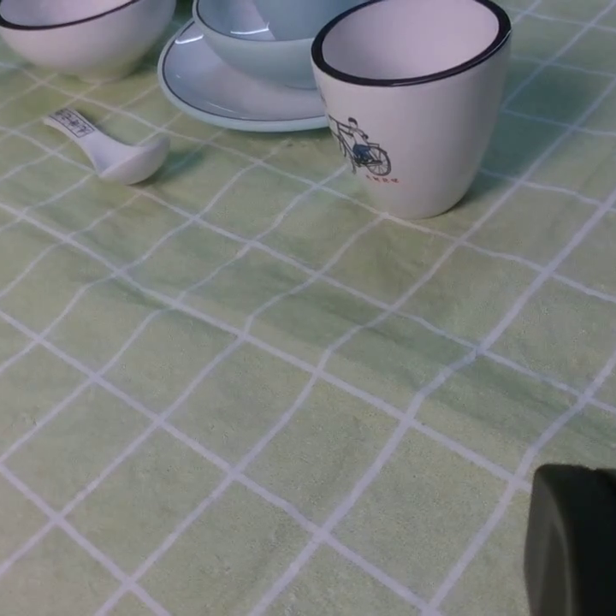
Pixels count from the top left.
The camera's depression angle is 44°.
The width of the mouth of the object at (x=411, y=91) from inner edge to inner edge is 67 mm.
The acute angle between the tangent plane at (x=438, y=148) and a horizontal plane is 78°.
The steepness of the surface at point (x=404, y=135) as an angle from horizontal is 82°.
